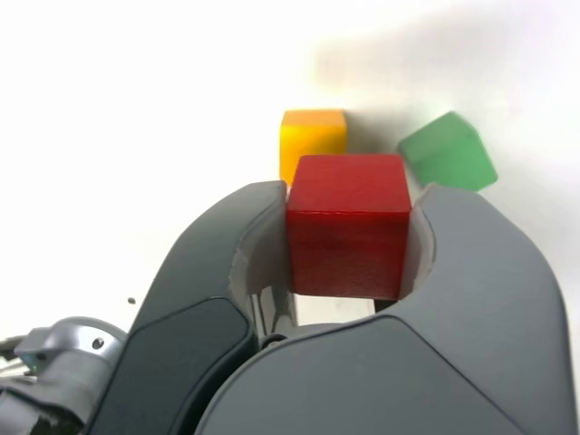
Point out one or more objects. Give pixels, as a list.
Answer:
- red cube [350, 222]

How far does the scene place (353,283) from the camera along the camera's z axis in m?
0.119

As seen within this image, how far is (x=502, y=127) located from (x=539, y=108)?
0.023 meters

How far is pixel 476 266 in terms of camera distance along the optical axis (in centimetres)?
7.1

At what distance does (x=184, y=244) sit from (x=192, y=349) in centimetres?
3.2

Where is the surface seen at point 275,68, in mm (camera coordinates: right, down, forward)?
(-8, -96, 226)

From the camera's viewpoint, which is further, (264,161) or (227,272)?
(264,161)

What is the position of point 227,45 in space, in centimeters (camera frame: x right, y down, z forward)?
(-3.7, -10.8, 22.1)

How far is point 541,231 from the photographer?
275 mm

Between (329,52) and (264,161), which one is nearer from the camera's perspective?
(329,52)

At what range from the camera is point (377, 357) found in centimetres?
5.8

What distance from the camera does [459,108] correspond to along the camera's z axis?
232mm

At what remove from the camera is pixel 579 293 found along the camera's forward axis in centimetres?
30.4

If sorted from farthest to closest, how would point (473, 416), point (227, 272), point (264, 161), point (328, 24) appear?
point (264, 161) > point (328, 24) > point (227, 272) > point (473, 416)

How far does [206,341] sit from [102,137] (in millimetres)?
241

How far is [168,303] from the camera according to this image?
0.250 feet

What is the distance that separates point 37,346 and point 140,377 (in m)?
0.384

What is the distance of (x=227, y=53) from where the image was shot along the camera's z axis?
224mm
